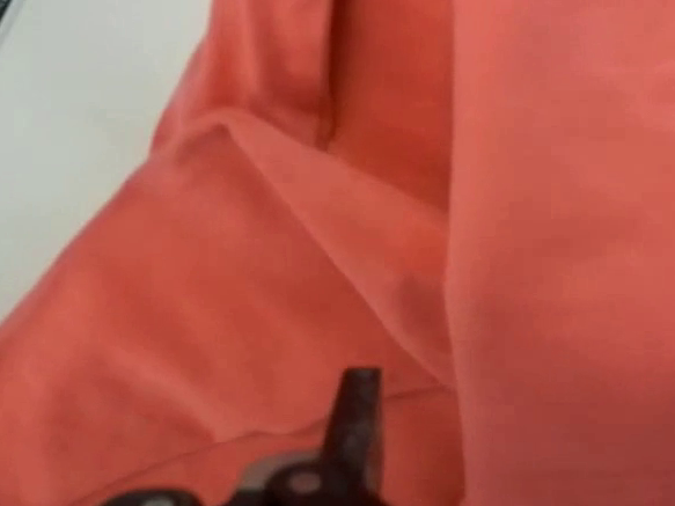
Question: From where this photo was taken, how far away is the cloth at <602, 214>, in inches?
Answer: 6.6 in.

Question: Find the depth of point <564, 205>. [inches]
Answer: 6.7 in.

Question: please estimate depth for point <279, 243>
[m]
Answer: 0.205 m.

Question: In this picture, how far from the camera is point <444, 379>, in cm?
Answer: 20.4 cm.

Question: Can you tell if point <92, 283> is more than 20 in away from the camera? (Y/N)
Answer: N.

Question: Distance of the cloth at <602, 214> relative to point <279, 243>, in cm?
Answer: 7.7 cm.

